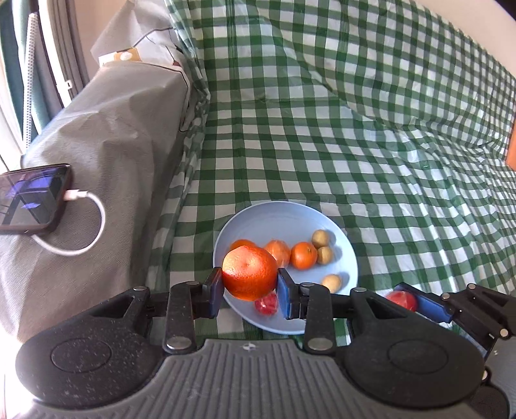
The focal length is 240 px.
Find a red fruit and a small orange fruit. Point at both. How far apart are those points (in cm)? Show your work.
Red fruit: pixel (403, 298), depth ≈ 14.6 cm
Small orange fruit: pixel (250, 269), depth ≈ 13.6 cm
Gap across the image ≈ 12.0 cm
Depth gap = 14.6 − 13.6 = 1.0 cm
Distance = √(gap across the image² + depth gap²) = √(12.0² + 1.0²) = 12.0 cm
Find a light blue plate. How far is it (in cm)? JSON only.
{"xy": [292, 223], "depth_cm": 35.8}
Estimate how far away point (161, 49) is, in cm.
42.7
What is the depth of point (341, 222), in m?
0.380
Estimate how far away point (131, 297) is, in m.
0.084
